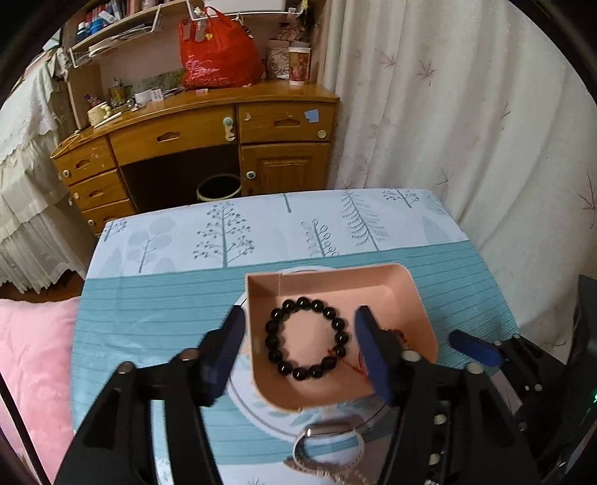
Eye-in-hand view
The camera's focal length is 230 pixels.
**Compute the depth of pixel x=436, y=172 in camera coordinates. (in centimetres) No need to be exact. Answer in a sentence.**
From the lens, pixel x=436, y=172 is about 42 cm away.

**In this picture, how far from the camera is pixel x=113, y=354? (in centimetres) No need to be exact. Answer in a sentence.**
The camera is separated from pixel x=113, y=354 by 19 cm.

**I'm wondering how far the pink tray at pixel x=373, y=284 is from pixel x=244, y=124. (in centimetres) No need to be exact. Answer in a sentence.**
The 3D distance between pixel x=244, y=124 and the pink tray at pixel x=373, y=284 comes to 66 cm.

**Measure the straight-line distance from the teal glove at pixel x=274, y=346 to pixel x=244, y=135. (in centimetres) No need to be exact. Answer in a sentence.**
I can't spot any teal glove.

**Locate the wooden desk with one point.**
x=209, y=138

